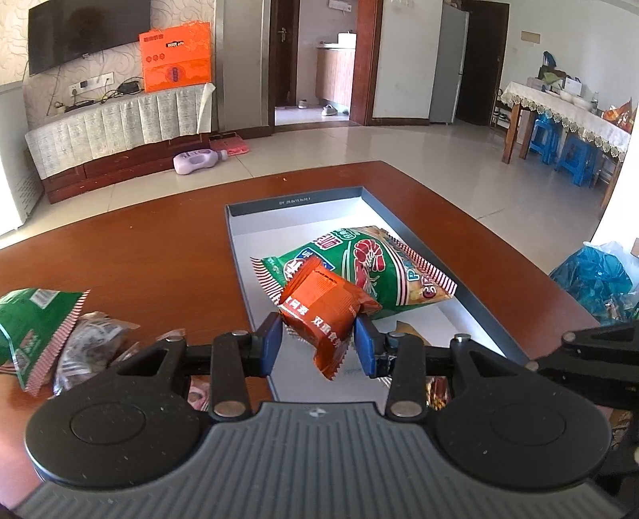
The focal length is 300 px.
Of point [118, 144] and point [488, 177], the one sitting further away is point [488, 177].
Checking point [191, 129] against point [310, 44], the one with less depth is point [191, 129].
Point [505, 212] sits five feet from the camera.
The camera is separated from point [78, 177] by four feet.
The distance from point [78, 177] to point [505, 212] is eight feet.
